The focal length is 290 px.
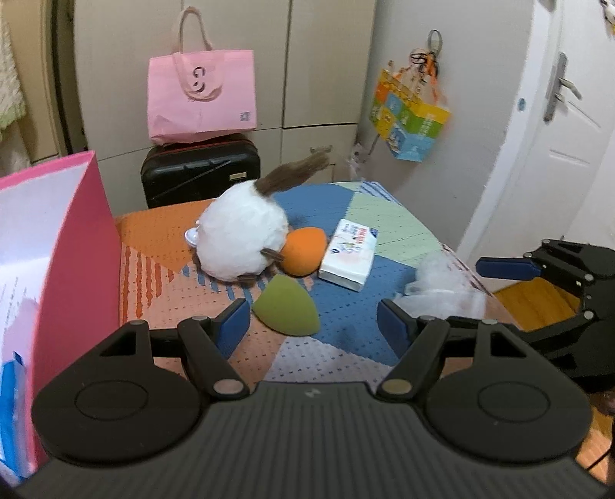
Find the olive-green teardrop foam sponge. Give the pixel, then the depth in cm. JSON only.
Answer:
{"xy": [286, 309], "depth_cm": 20.0}

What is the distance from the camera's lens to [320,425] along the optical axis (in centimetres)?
4.5

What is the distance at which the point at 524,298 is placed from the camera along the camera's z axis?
1100 millimetres

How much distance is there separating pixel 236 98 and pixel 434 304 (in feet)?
2.466

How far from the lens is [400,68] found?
2.454 feet

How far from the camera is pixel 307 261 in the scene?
9.64 inches

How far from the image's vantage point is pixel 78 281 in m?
0.127

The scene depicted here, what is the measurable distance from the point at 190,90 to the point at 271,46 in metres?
0.321

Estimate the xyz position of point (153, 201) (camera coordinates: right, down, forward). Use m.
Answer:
(-0.436, -0.100, 0.712)

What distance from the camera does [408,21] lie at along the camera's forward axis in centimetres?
73.7

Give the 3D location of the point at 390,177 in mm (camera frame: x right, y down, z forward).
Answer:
(302, -226, 1040)

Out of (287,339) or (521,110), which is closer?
(287,339)

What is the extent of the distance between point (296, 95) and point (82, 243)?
94.8 centimetres

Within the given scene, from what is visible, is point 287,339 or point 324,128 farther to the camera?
point 324,128

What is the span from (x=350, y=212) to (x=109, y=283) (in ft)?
0.907

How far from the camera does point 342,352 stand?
0.204 meters

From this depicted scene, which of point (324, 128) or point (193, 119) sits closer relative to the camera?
point (193, 119)

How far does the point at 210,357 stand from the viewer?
0.074 metres
